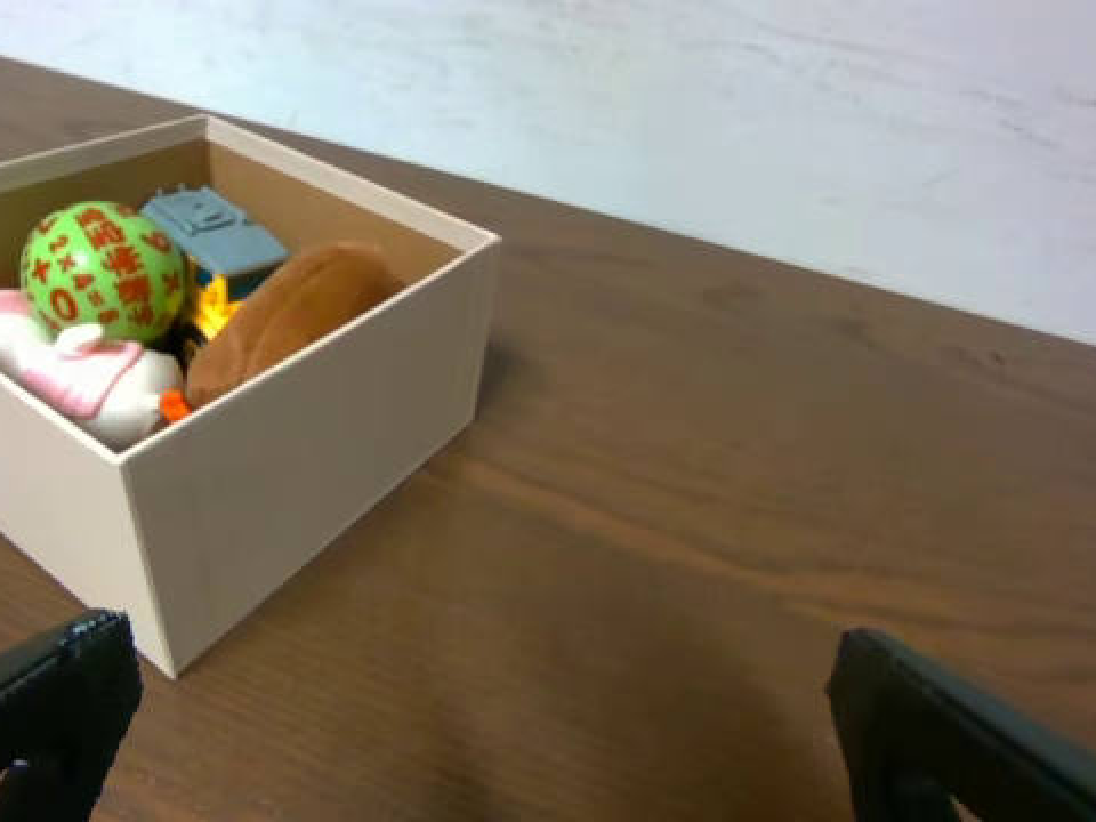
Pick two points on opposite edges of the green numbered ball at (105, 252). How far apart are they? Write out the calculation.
Actual size ≈ 5.0 cm
Opposite edges: (97, 321), (111, 203)
Size in the image = √((111 - 97)² + (321 - 203)²) = 119 px
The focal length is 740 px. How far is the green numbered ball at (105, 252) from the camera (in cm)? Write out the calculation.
Depth = focal length · actual size / size in the image = 740 · 5.0 / 119 = 31.1 cm
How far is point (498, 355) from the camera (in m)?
0.424
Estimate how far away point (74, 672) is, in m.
0.084
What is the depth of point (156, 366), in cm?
30.5
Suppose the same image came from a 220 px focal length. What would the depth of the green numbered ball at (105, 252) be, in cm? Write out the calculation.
Depth = focal length · actual size / size in the image = 220 · 5.0 / 119 = 9.2 cm
